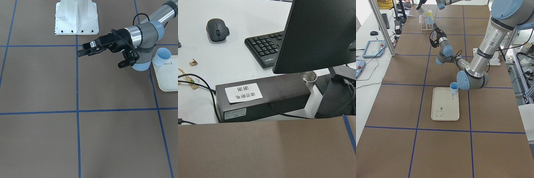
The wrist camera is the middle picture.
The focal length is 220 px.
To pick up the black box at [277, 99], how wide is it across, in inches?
about 4.0 in
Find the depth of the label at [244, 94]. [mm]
about 522 mm
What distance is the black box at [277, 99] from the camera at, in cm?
about 53.3 cm
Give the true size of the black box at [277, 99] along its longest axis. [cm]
about 23.1 cm
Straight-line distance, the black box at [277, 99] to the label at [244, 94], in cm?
about 8.0 cm
